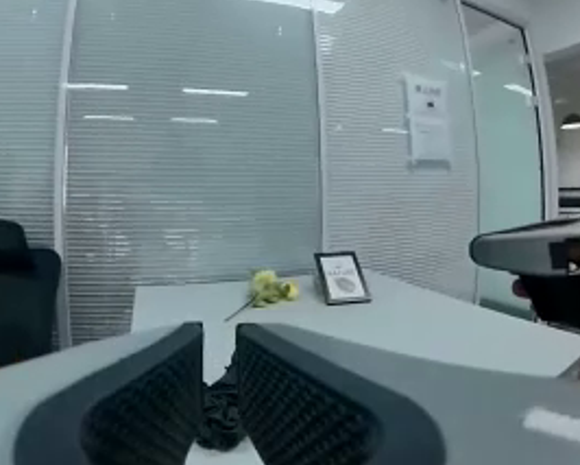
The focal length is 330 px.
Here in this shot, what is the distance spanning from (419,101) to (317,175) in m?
0.807

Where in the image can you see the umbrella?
[221,411]

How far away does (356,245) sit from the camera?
1.623 m

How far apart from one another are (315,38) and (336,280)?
1119 mm

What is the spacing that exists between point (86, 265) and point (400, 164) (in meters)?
1.552

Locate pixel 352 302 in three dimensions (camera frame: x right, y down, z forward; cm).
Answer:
(20.8, 23.4, 113.3)

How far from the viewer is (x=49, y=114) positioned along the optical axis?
0.981 m

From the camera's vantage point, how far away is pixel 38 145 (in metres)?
0.981

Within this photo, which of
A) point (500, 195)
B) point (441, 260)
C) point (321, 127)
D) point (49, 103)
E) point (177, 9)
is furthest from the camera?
point (500, 195)

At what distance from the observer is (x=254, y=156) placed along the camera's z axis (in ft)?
4.454

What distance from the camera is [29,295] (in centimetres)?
91.6

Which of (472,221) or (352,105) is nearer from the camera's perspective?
(352,105)

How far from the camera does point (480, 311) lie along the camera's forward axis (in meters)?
0.988

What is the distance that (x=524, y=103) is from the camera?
2.337 metres

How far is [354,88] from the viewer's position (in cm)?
154.5

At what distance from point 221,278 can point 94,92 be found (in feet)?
3.015

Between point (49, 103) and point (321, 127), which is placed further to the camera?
point (321, 127)

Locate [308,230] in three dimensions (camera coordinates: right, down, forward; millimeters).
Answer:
(84, -9, 1504)
